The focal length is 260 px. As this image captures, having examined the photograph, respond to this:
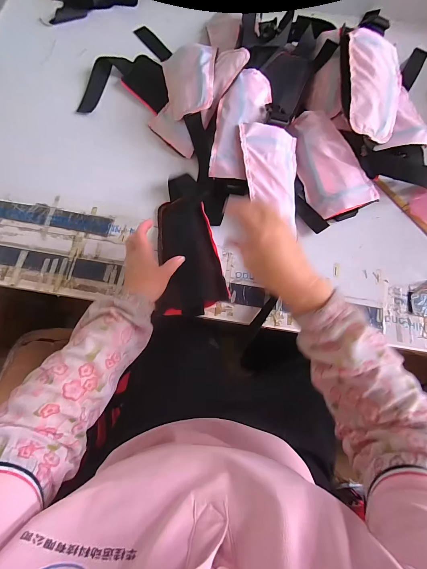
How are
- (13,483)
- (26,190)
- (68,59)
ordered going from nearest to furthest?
1. (13,483)
2. (26,190)
3. (68,59)

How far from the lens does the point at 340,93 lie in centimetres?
56.4

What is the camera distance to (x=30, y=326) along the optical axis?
3.171 ft

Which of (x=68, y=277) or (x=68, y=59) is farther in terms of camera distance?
(x=68, y=59)

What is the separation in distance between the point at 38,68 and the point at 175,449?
897 millimetres

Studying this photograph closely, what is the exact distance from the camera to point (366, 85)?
0.537m

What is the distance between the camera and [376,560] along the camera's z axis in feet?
0.570

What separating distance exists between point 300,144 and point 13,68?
71.7 cm

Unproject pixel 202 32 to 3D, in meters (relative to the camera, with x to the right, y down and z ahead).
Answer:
(-0.029, -0.683, 0.718)

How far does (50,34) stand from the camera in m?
0.702

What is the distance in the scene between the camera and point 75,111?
2.042ft

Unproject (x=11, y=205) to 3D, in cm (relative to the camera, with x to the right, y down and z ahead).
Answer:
(-42.3, -16.7, 55.5)

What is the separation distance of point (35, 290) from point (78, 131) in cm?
37.7

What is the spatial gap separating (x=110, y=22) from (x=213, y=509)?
1071 millimetres

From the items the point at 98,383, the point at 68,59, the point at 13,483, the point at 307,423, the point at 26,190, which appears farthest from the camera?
the point at 68,59

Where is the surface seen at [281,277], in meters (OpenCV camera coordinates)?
(0.079, -0.008, 0.310)

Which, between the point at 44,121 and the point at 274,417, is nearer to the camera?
the point at 274,417

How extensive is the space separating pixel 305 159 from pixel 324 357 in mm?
443

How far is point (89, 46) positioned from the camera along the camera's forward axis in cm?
69.1

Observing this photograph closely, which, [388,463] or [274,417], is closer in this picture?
[388,463]

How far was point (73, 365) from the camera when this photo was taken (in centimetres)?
32.3

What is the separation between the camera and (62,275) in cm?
50.8

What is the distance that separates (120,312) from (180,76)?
21.48 inches
